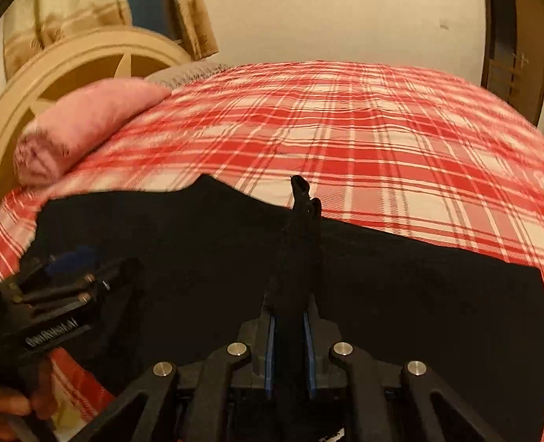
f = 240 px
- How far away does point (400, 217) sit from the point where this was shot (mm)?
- 205 mm
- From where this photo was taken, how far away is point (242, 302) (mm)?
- 165 mm
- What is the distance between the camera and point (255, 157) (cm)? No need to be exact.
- 33 cm
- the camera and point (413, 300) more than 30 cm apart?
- No
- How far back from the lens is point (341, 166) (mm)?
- 286 mm
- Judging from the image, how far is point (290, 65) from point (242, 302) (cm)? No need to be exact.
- 121 cm
